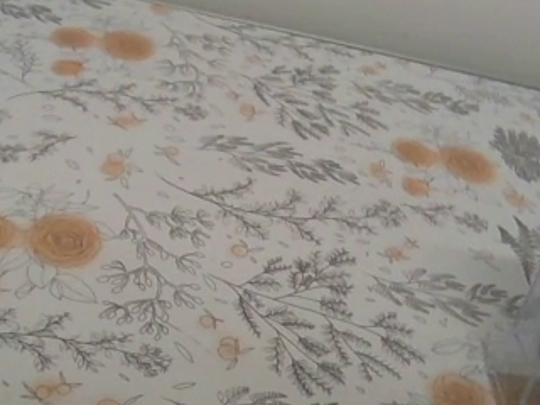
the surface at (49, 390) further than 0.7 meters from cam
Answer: no
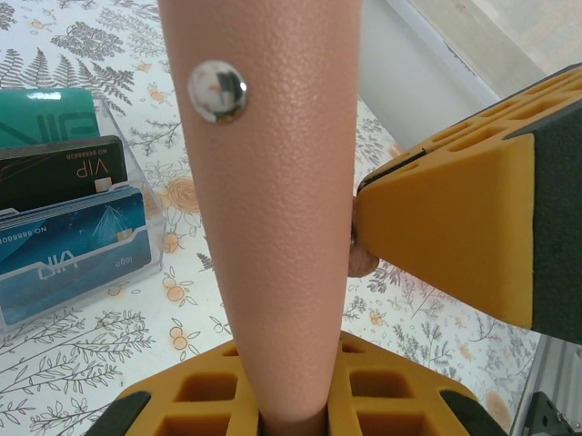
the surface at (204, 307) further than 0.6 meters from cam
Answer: no
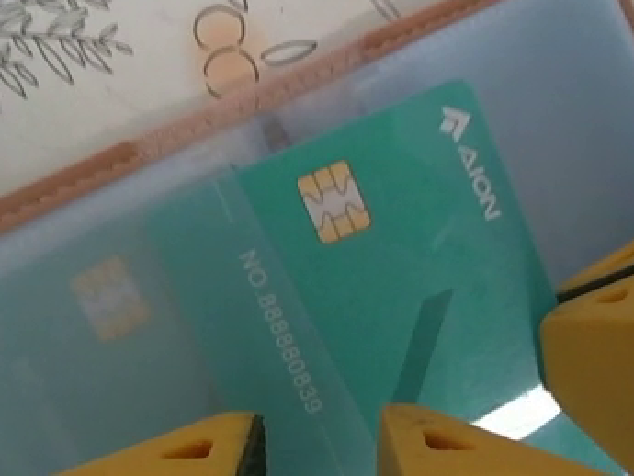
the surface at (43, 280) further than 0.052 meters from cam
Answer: yes
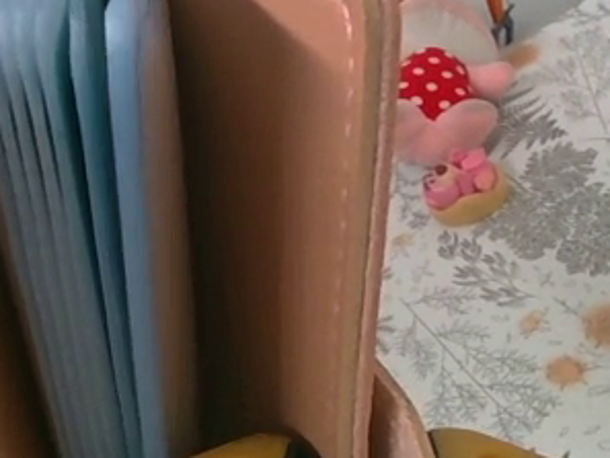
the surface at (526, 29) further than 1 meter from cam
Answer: no
